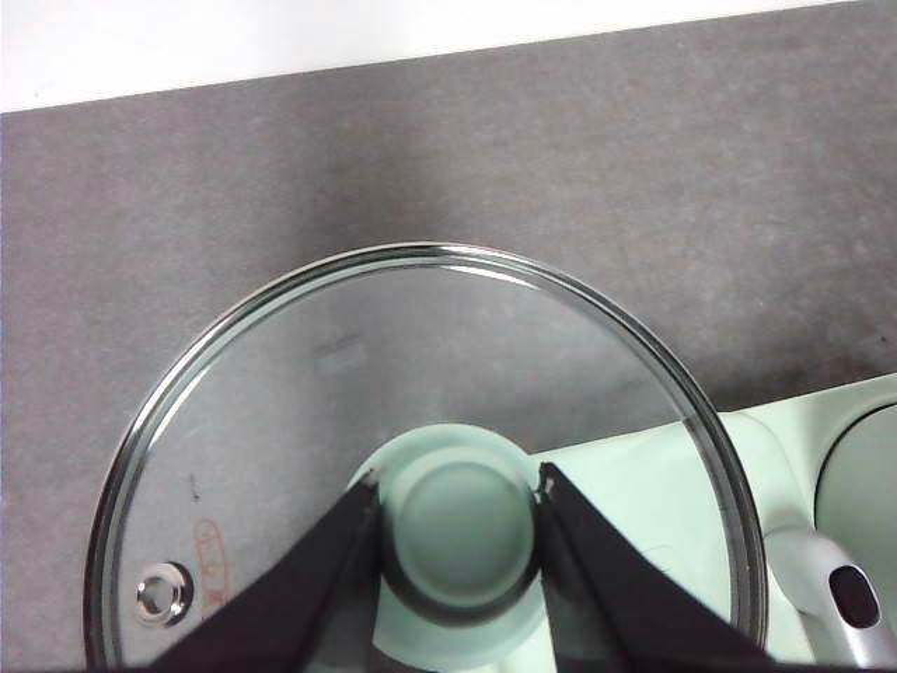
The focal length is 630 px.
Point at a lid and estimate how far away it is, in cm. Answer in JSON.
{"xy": [634, 438], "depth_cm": 18.9}
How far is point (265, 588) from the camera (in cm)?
8.1
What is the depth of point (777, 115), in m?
0.494
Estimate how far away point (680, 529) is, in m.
0.169
